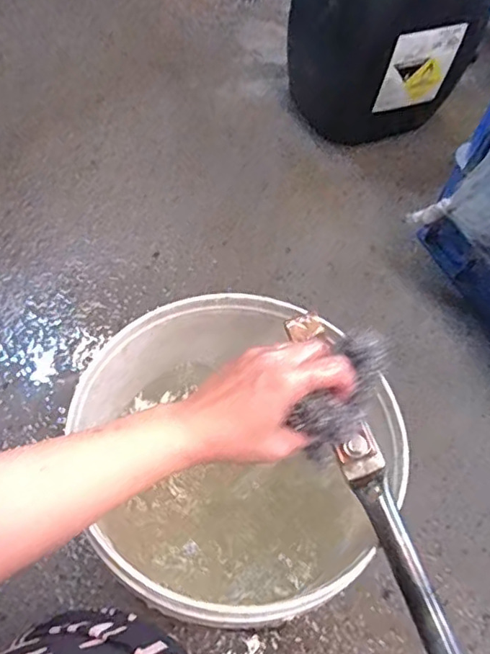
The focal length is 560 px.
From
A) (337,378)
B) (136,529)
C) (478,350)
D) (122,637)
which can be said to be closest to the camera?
(122,637)

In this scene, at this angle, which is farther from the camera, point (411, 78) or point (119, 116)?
point (119, 116)

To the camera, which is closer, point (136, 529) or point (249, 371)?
point (249, 371)

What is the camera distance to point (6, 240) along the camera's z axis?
3.447 ft

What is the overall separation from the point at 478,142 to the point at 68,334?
760 mm

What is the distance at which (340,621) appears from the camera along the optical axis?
73.8cm

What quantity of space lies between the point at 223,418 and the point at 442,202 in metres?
0.748

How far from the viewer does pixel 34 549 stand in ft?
1.124

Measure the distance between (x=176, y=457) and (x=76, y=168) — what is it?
957 mm

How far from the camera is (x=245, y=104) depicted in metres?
1.366

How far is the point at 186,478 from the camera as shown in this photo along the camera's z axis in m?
0.603

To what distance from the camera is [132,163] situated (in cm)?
120.2

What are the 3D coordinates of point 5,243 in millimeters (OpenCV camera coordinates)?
(-446, -154, 1046)

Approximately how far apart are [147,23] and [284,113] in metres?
0.516

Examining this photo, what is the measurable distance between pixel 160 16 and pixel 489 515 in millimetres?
1497

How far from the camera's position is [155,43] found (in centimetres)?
151.5

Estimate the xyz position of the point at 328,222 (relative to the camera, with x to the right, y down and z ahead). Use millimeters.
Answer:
(168, -209, 1170)

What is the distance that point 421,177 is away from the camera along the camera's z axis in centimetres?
127.0

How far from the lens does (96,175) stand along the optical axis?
3.855 ft

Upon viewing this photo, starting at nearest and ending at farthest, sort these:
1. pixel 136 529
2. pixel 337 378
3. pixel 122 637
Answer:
pixel 122 637 < pixel 337 378 < pixel 136 529

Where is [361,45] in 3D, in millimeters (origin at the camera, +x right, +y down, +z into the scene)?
(229, -554, 1166)

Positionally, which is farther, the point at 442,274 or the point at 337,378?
the point at 442,274

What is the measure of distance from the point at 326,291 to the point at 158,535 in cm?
62.4
